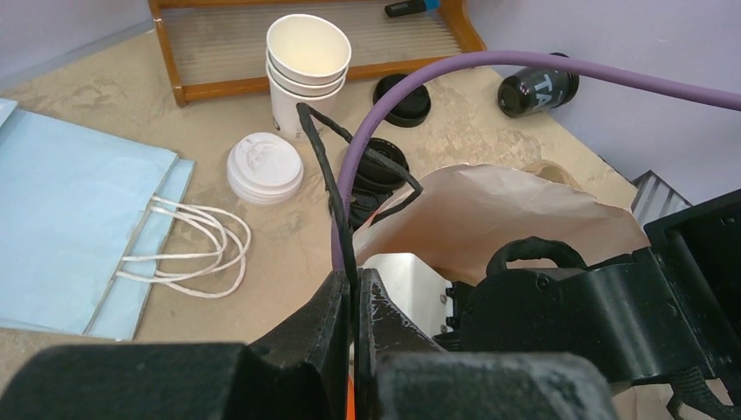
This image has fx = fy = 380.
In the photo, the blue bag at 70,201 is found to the left of the gripper.
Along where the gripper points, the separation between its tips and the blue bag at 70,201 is 7.2in.
